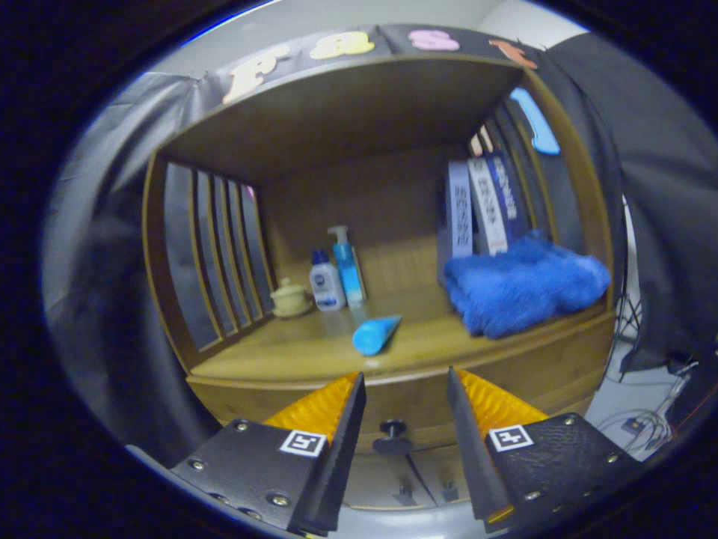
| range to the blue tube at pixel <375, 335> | 9 in |
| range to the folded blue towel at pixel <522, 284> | 7 in |
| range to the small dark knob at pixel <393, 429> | 7 in |
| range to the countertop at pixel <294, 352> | 11 in |
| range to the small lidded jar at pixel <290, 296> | 19 in |
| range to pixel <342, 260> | 19 in |
